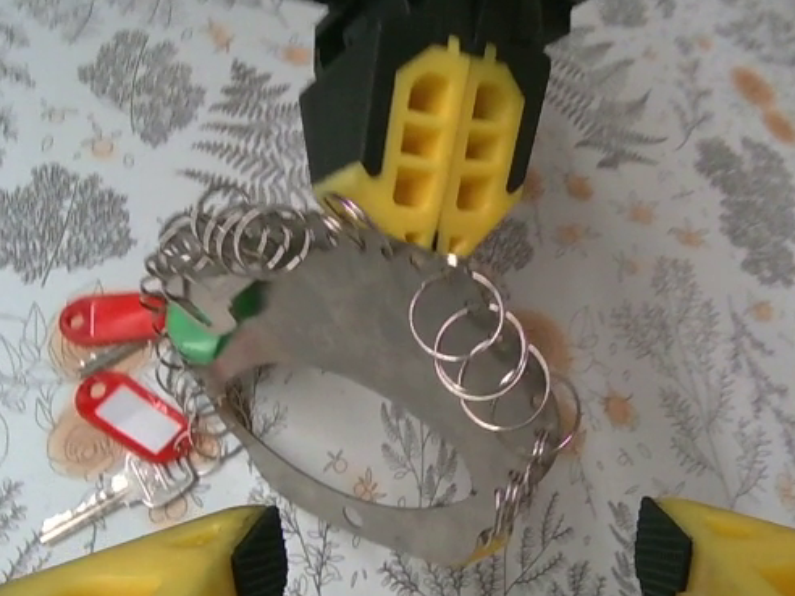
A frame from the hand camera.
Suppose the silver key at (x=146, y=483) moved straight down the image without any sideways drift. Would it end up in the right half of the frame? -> No
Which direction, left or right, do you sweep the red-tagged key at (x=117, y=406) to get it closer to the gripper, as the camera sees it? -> Right
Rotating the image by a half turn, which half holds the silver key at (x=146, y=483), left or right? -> Right
